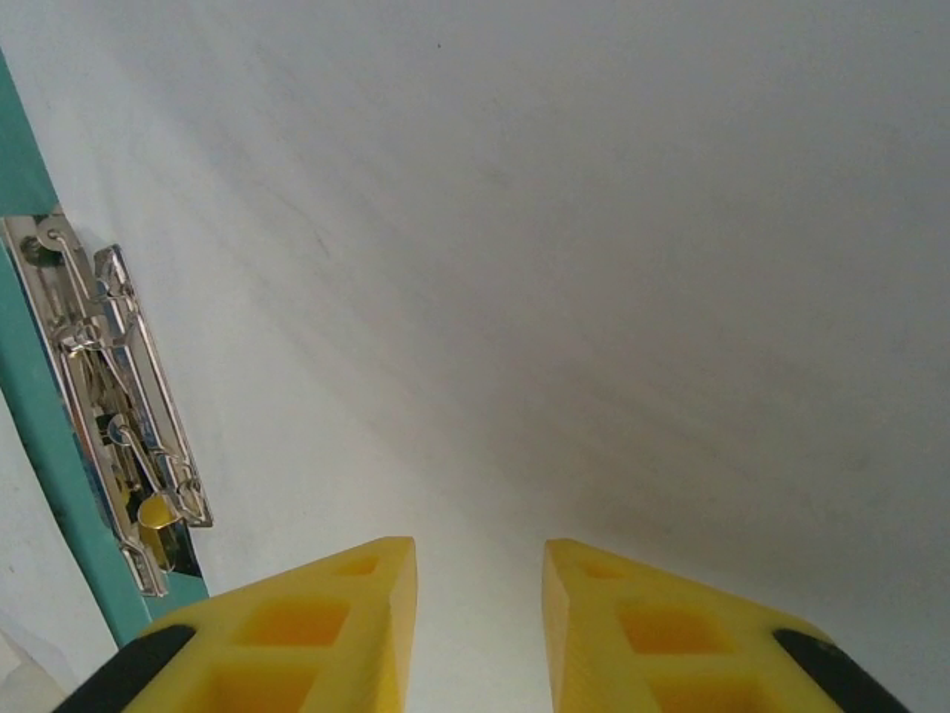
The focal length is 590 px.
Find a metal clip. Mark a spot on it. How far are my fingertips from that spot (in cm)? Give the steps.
Where the fingertips would meet: at (480, 565), depth ≈ 9.4 cm
Metal clip: at (86, 312), depth ≈ 14.2 cm
Ahead = object depth − fingertip depth = 14.2 − 9.4 = 4.8 cm
Right of the fingertips ≈ -9.6 cm
Down from the fingertips ≈ -4.4 cm
Distance = √(ahead² + right² + down²) = √(4.8² + (-9.6)² + (-4.4)²) = 11.6 cm
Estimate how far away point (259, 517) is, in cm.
13.6
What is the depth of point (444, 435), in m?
0.11
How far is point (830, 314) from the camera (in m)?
0.08
